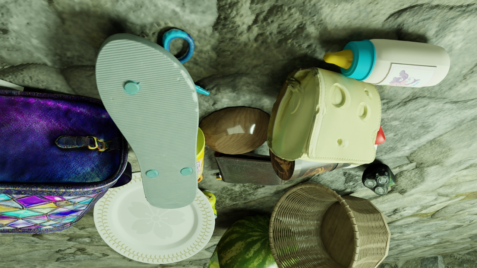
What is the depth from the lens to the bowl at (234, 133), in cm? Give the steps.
Opposite edges: (199, 125), (268, 125)
True size parallel to the image plane ~ 10.6 cm
Size in the image = 268 - 199 = 69 px
Focal length ~ 340 px
Depth = focal length * true size / size in the image = 340 * 10.6 / 69 = 52.2 cm
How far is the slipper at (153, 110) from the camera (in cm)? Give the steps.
Opposite edges: (115, 34), (191, 203)
True size parallel to the image plane ~ 22.7 cm
Size in the image = sqrt((191 - 115)**2 + (203 - 34)**2) = 185 px
Depth = focal length * true size / size in the image = 340 * 22.7 / 185 = 41.7 cm
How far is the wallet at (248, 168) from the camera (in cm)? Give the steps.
Opposite edges: (216, 176), (282, 180)
True size parallel to the image plane ~ 11.8 cm
Size in the image = sqrt((282 - 216)**2 + (180 - 176)**2) = 66 px
Depth = focal length * true size / size in the image = 340 * 11.8 / 66 = 60.8 cm
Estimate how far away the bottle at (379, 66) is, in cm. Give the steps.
Opposite edges: (323, 57), (449, 67)
True size parallel to the image plane ~ 14.3 cm
Size in the image = sqrt((449 - 323)**2 + (67 - 57)**2) = 126 px
Depth = focal length * true size / size in the image = 340 * 14.3 / 126 = 38.6 cm
